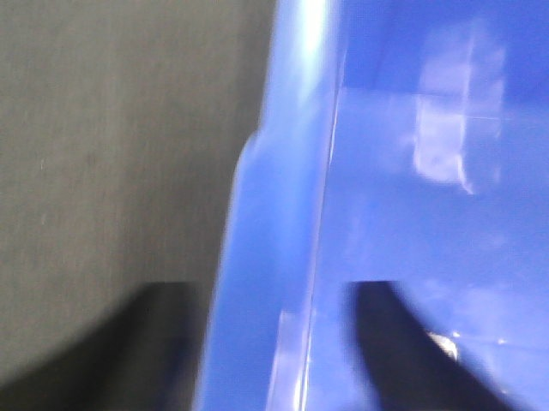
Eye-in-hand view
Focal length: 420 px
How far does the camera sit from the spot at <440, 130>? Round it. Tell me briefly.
It's about 27cm away.
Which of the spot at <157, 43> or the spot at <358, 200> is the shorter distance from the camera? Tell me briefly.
I'd say the spot at <358, 200>.
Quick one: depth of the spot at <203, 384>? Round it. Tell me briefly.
Around 12cm.
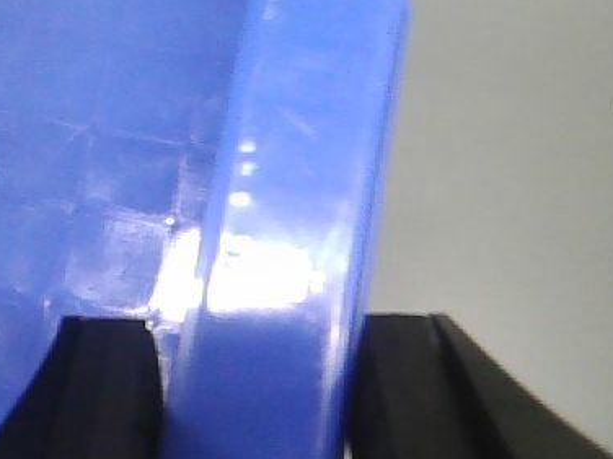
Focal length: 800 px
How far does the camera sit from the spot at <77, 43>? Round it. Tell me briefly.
It's about 27cm away.
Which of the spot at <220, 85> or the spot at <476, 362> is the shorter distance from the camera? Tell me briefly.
I'd say the spot at <476, 362>.
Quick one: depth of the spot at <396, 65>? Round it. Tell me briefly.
Around 11cm.
